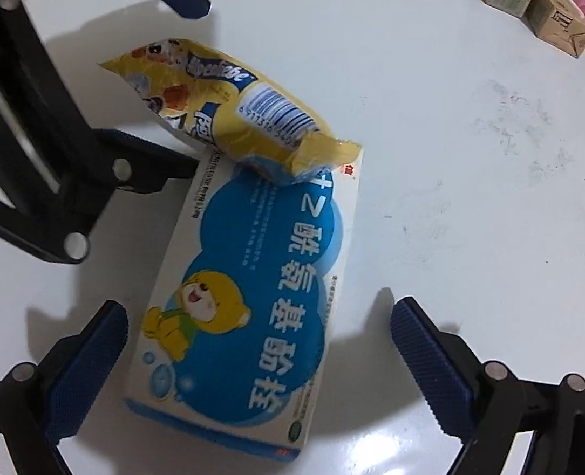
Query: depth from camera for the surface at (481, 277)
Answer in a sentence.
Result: The camera is 5.0 inches from the surface at (481, 277).
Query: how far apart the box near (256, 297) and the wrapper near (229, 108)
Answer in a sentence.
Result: It's about 2.4 inches.
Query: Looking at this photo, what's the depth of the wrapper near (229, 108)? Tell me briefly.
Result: About 3.9 inches.
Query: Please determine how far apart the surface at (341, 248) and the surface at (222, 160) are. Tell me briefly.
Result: roughly 2.0 inches
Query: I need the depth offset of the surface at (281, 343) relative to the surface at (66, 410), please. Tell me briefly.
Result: Roughly 1.3 inches.
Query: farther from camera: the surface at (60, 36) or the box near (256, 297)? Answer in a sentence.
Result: I'd go with the surface at (60, 36).
